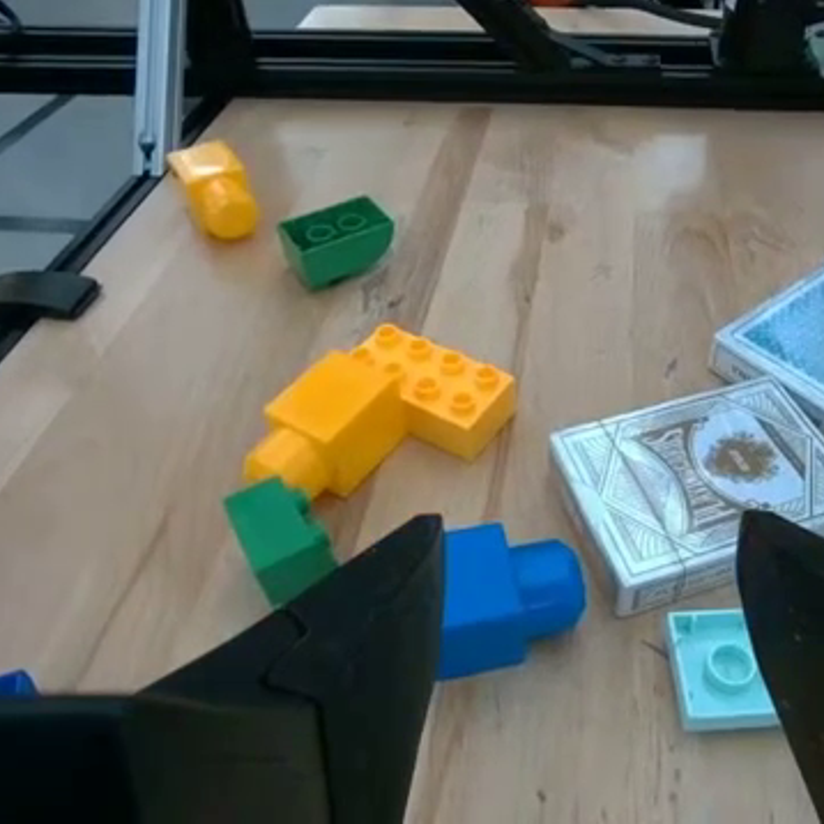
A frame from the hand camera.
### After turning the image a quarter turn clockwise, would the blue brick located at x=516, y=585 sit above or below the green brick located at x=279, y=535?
below

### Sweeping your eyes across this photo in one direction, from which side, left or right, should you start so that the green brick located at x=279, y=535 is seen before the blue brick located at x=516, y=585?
left

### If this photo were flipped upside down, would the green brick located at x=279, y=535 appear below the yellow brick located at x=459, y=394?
no

